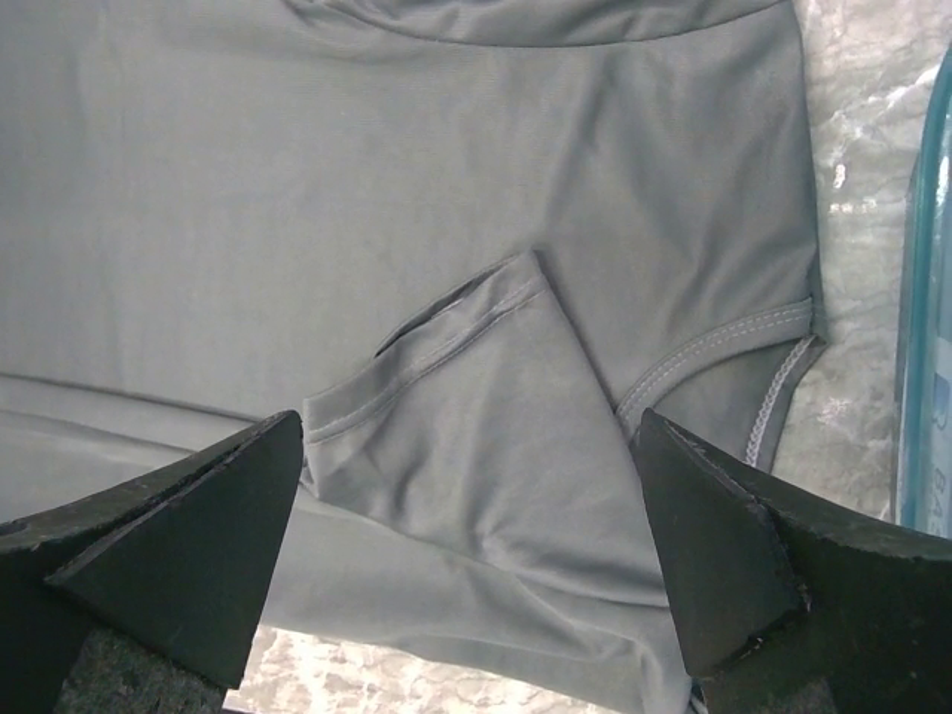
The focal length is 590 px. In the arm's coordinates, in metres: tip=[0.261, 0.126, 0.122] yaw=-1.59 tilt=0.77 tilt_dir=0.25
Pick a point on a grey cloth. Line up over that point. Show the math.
Grey cloth: pixel (246, 185)
Where the gripper would land: (544, 360)
Error right in the picture ≈ -0.143 m
Error up in the picture ≈ 0.080 m
Picture right, in the arm's axes = (cos(yaw), sin(yaw)) = (cos(-1.59), sin(-1.59)) = (-0.019, -1.000)
Picture up, in the arm's axes = (-sin(yaw), cos(yaw)) = (1.000, -0.019)
Move = error right × picture right + error up × picture up = -0.143 × (-0.019, -1.000) + 0.080 × (1.000, -0.019) = (0.083, 0.141) m
Goal = tip + move = (0.261, 0.126) + (0.083, 0.141) = (0.344, 0.267) m
Length of the move = √(0.083² + 0.141²) = 0.164 m
Lined up already (within 0.02 m)? 0.164 ≥ 0.02, so no
